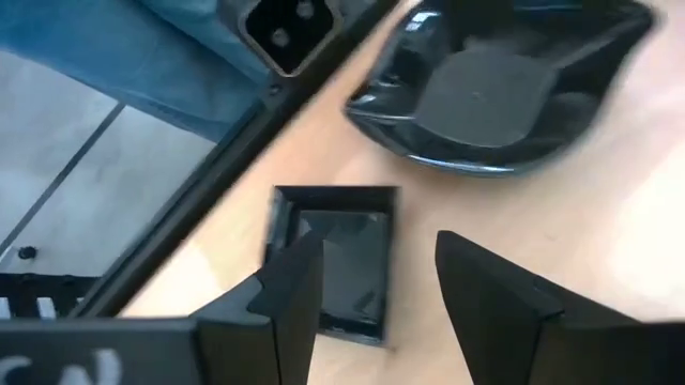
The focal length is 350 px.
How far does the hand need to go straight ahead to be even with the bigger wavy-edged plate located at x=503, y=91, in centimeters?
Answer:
I'd say 5.4 centimeters.
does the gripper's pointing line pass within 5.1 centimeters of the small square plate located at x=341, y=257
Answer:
Yes.
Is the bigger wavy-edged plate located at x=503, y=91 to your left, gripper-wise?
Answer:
No.
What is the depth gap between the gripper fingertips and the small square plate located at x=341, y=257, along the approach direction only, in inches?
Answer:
Approximately 1.7 inches.
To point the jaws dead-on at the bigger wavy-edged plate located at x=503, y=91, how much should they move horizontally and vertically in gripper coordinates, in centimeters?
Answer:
Move 5.7 centimeters to the right and 4.5 centimeters up.
